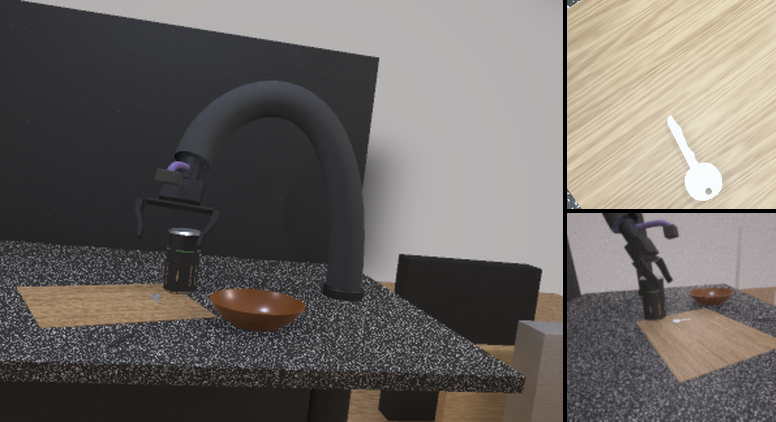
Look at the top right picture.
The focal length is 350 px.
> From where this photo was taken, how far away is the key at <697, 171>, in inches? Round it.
8 in
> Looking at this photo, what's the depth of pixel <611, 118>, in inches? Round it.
9 in
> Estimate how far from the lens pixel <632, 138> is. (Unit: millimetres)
215 mm
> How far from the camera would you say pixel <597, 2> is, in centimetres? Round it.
24 cm
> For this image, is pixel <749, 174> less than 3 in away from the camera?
No
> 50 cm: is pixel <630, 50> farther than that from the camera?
No
